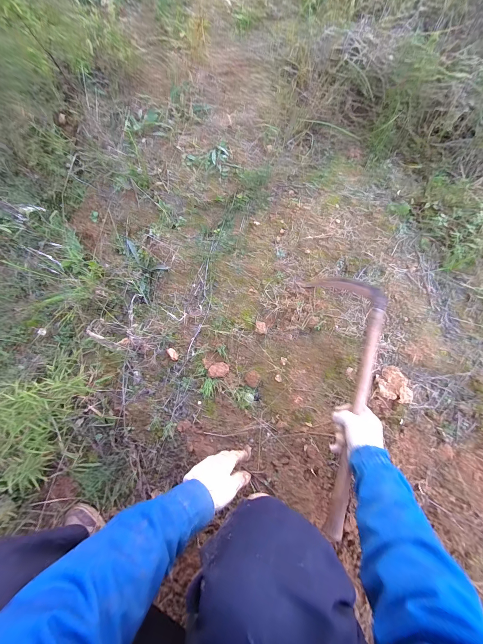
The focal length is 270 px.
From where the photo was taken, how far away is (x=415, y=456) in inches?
25.54

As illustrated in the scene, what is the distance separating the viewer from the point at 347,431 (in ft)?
1.758

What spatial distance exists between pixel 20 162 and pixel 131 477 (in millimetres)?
1225

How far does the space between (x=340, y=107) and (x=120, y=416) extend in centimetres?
117.7

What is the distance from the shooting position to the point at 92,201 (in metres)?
0.913

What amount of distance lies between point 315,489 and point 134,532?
0.407m

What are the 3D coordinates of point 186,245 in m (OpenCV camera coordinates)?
(-0.168, -0.234, 0.823)

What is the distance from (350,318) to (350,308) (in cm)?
3.3

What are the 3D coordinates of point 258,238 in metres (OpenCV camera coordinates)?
(0.052, -0.247, 0.799)

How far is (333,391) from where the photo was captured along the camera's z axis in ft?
2.200

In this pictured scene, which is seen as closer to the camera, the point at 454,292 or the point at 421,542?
the point at 421,542

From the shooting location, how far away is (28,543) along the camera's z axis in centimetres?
37.0

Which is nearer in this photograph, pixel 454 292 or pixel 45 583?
pixel 45 583

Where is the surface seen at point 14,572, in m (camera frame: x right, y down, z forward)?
(-0.297, 0.327, 0.353)

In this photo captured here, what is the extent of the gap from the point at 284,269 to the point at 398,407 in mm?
451

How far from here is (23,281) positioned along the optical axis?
98.1 cm

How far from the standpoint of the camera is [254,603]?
0.697 feet

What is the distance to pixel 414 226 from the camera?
0.776 meters

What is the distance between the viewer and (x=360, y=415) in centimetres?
56.1

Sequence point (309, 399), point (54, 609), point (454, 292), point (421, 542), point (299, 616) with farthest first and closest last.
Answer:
point (454, 292)
point (309, 399)
point (421, 542)
point (54, 609)
point (299, 616)

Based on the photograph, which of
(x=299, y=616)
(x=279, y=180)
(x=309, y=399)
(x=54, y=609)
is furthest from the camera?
(x=279, y=180)

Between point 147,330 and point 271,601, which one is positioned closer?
point 271,601

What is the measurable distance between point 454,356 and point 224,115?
3.419 feet
